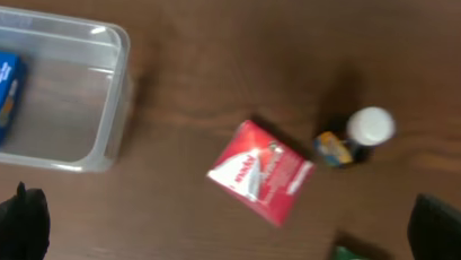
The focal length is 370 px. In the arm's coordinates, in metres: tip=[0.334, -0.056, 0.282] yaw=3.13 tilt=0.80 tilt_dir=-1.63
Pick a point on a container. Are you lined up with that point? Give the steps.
Container: at (67, 129)
Going straight down, the gripper lands at: (213, 226)
Gap right in the picture ≈ -0.159 m
Gap up in the picture ≈ 0.095 m
Picture right, in the arm's axes = (cos(yaw), sin(yaw)) = (cos(3.13), sin(3.13)) = (-1.000, 0.012)
Picture up, in the arm's axes = (-sin(yaw), cos(yaw)) = (-0.012, -1.000)
Move = gap right * picture right + gap up * picture up = -0.159 * (-1.000, 0.012) + 0.095 * (-0.012, -1.000) = (0.158, -0.097) m
Target = tip + move = (0.334, -0.056) + (0.158, -0.097) = (0.492, -0.153) m
Length of the move = sqrt(0.158^2 + (-0.097)^2) = 0.185 m
Lined up (within 0.02 m)? 0.185 >= 0.02, so no
